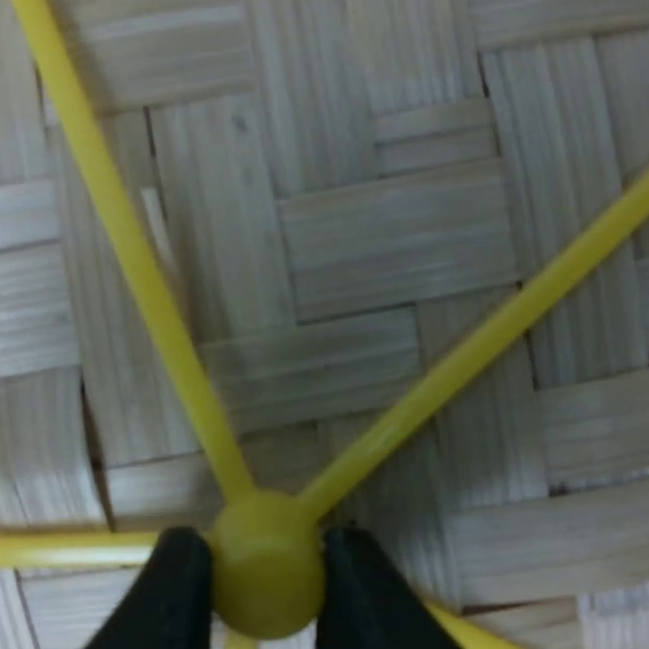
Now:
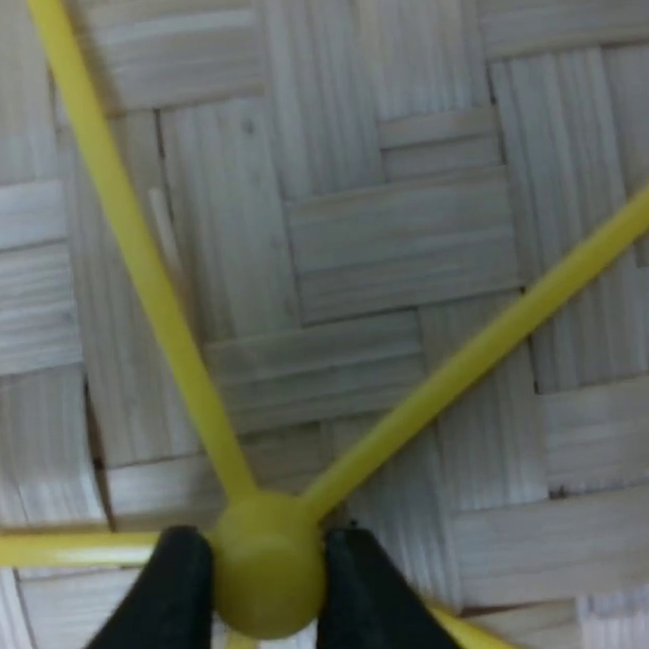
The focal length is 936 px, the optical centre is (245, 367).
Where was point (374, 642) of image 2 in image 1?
on the gripper
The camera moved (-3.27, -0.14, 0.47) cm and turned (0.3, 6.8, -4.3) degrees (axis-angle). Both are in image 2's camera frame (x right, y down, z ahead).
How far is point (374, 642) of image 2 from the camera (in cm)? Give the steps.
Match in image 1: it moves with the camera, so can't triangulate
Estimated depth ≈ 8.8 cm
